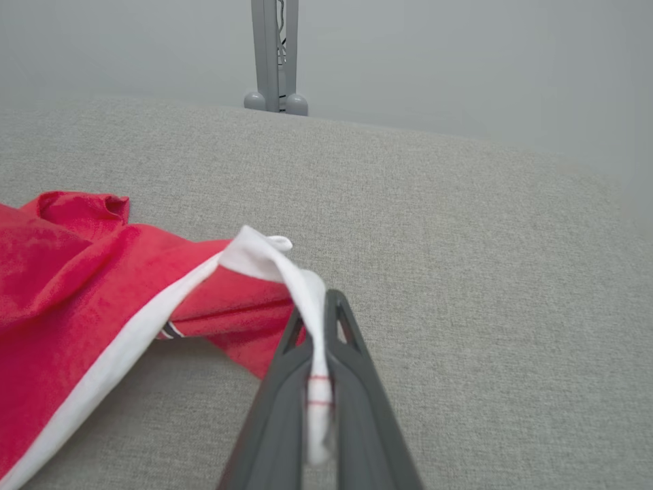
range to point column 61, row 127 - 28 cm.
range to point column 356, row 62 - 55 cm.
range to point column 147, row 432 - 15 cm.
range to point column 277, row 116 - 34 cm.
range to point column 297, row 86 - 59 cm.
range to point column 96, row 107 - 31 cm.
